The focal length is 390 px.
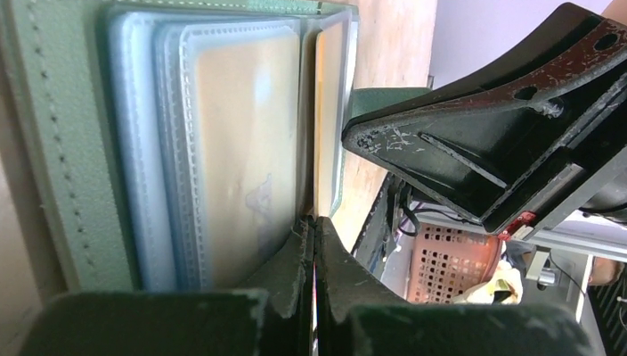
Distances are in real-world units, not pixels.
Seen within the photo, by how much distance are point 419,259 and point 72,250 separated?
90.3 cm

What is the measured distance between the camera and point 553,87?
15.6 centimetres

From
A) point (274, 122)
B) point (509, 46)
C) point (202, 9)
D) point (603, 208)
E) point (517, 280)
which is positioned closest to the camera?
point (202, 9)

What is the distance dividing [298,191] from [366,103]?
8.1 centimetres

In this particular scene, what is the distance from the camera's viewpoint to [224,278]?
0.330 ft

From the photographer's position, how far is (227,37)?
8.4 centimetres

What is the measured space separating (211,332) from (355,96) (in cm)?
17.5

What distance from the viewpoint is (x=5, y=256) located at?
5.5 cm

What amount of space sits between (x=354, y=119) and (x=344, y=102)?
13mm

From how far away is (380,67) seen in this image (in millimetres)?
277

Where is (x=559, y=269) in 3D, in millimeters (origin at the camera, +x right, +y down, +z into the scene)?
(624, 232, 967)

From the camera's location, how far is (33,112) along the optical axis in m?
0.053

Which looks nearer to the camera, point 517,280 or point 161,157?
point 161,157

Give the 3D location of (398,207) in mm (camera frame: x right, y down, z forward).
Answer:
(95, 33, 432)

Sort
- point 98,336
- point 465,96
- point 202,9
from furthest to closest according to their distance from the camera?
point 465,96 > point 202,9 > point 98,336

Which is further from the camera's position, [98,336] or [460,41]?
[460,41]

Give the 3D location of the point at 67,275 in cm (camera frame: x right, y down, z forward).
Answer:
(-4.1, 1.6, 6.3)

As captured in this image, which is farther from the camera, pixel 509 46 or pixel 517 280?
pixel 517 280

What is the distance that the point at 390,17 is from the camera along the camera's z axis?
0.925ft

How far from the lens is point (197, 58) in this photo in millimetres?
76

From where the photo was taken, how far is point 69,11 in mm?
54

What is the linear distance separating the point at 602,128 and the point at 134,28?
185 millimetres
